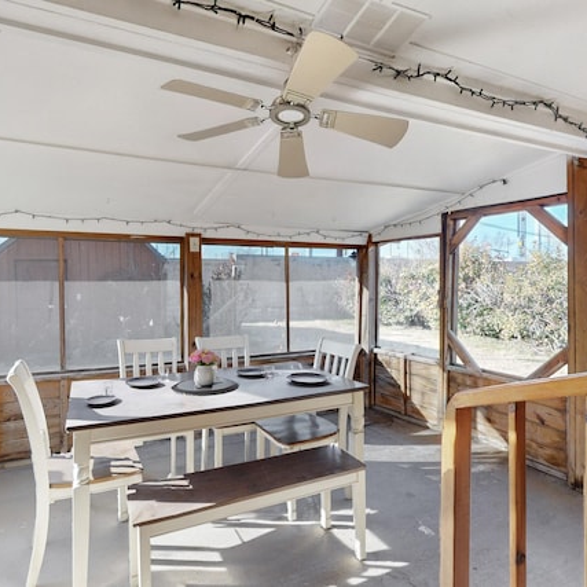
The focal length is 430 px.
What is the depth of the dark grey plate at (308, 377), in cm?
288.7
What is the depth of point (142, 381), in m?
2.791
